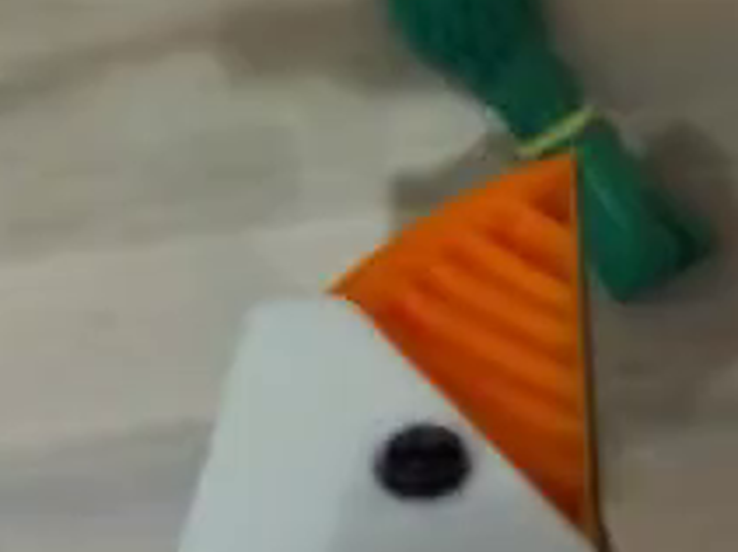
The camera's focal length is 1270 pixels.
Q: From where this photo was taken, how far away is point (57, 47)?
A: Roughly 316 millimeters.
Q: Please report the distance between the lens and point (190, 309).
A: Roughly 320 millimeters.
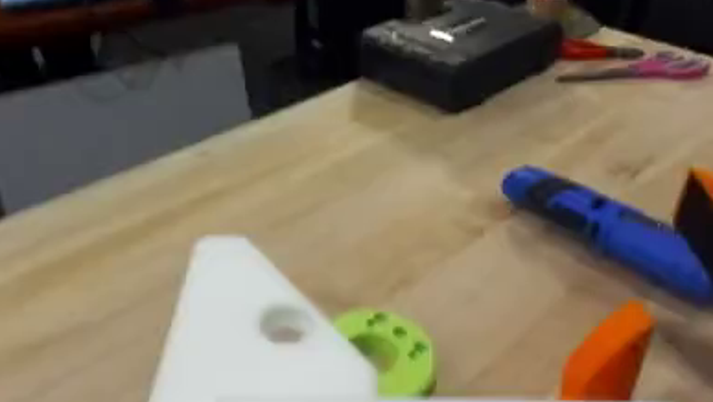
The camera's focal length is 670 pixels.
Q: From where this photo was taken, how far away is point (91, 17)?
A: Roughly 1389 millimeters.
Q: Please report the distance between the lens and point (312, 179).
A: Roughly 665 millimeters.
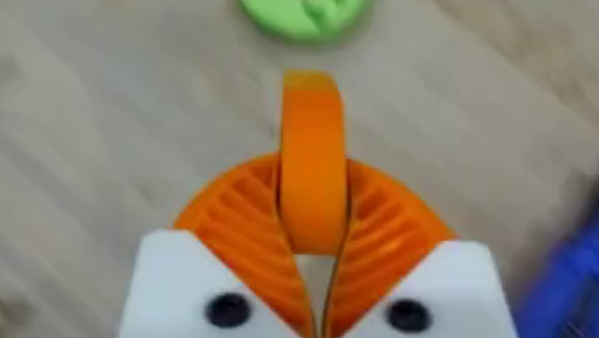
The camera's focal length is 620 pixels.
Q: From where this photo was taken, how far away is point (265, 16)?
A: Roughly 391 millimeters.
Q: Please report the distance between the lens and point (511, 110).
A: Roughly 407 millimeters.
